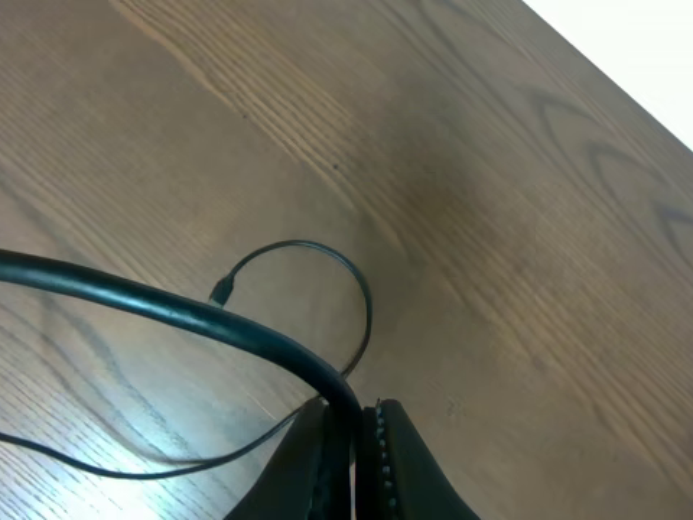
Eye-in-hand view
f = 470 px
thick black lead pixel: (106, 289)
the spot at (162, 61) depth value: 44.9 cm.
